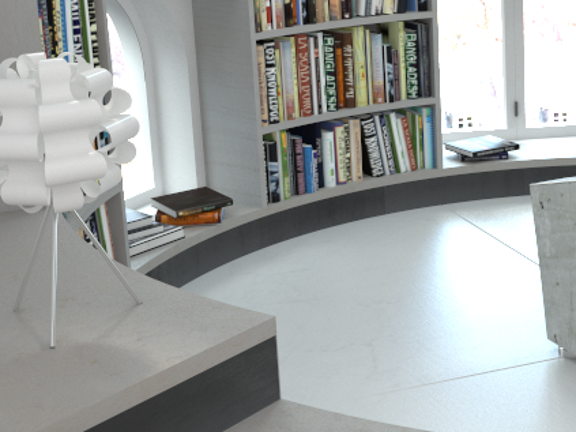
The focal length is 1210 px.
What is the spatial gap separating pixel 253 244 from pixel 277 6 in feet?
3.26

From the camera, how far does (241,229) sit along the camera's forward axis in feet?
16.5

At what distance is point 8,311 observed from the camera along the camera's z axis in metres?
2.53

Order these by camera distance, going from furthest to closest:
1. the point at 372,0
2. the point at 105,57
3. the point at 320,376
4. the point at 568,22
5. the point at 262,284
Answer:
the point at 568,22, the point at 372,0, the point at 262,284, the point at 105,57, the point at 320,376

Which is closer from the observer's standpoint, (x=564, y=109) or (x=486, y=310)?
(x=486, y=310)

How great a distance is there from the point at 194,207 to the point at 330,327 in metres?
0.93

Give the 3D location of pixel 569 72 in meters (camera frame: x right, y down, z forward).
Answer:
(7.66, -3.88, 32.15)

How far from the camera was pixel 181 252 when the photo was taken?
471 centimetres

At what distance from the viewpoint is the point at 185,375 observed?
2.22 meters

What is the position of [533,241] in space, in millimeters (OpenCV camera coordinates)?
(1016, 110, 4955)

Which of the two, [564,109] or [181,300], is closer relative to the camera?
[181,300]

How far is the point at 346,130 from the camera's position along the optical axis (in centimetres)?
535

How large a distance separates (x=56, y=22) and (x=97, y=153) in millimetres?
1566

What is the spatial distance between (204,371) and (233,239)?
2.74 m

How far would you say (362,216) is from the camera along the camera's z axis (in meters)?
5.44

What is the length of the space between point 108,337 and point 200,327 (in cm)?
17

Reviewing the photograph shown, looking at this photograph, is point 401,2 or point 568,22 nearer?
point 401,2

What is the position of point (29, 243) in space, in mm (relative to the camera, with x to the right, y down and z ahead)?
(-613, 62, 2984)

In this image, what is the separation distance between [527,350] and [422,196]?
5.76 feet

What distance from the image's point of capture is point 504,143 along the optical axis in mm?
5678

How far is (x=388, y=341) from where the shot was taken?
404 cm

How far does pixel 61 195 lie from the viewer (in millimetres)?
2314

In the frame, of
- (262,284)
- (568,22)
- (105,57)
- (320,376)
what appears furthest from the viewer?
(568,22)
